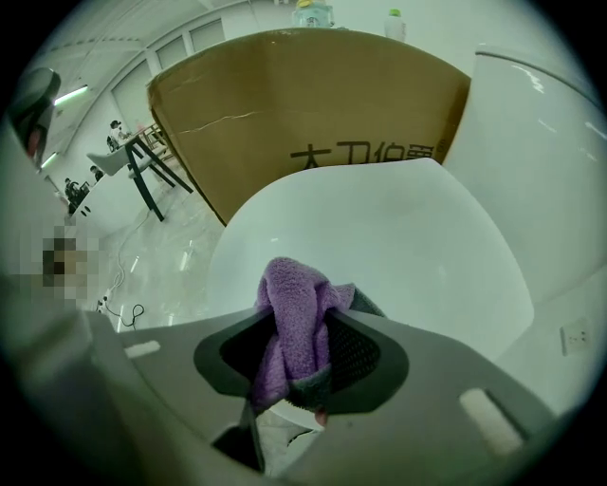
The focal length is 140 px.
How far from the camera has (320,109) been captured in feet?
0.636

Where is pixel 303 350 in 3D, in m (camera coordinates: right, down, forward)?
(0.000, 0.076, 0.083)

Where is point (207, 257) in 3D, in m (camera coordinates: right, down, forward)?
(-0.535, 0.105, 0.709)

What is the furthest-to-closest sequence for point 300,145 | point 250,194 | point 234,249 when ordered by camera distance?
point 250,194 → point 300,145 → point 234,249

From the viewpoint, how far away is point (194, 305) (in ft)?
1.913

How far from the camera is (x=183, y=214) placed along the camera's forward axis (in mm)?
908

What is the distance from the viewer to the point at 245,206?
0.220 m

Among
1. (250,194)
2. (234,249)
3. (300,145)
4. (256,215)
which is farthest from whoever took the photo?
(250,194)

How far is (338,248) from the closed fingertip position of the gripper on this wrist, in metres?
0.098

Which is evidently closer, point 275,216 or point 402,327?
point 402,327

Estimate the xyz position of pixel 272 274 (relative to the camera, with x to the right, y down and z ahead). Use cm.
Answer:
(-2.2, 2.6, 10.0)

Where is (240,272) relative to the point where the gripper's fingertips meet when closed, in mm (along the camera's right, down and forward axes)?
(-71, -11, 61)

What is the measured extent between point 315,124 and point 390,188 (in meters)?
0.174

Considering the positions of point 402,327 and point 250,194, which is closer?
point 402,327

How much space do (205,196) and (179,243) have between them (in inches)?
29.30

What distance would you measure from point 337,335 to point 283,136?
29.6 centimetres

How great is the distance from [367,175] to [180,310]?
961mm

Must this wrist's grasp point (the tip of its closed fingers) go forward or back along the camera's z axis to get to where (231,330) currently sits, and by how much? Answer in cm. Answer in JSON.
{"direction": "back", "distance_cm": 4.5}

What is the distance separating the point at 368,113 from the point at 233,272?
341 mm

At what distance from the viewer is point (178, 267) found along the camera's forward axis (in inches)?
27.08

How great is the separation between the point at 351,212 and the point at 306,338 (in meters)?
0.176

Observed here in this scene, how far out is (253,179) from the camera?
0.968ft

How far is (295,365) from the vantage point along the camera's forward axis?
0.259ft

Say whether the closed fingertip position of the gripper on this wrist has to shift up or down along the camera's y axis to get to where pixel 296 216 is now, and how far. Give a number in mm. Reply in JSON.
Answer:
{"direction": "up", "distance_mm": 86}

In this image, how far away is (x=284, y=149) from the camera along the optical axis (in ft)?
0.817

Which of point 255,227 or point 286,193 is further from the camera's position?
point 286,193

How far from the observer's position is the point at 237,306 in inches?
5.71
